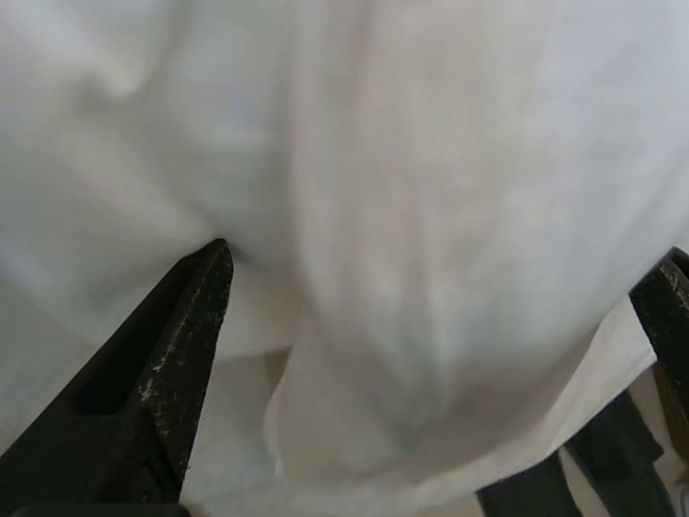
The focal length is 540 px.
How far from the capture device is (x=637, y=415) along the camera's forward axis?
66.2 cm

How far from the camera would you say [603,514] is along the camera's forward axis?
674 mm

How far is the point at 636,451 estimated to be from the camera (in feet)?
2.091

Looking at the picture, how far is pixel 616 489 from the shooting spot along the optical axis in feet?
2.151

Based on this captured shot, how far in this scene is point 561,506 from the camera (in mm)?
621

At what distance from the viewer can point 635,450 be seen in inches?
25.10

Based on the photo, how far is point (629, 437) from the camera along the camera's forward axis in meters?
0.642

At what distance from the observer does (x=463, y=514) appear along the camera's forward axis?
0.642 metres

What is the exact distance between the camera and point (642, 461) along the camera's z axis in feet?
2.085
